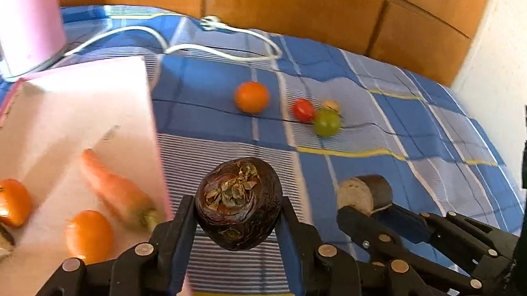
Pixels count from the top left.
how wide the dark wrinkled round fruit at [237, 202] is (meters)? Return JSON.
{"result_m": 0.041}
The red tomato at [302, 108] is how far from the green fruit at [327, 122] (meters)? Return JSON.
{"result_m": 0.036}
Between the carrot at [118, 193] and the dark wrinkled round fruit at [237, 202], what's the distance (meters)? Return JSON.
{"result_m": 0.098}
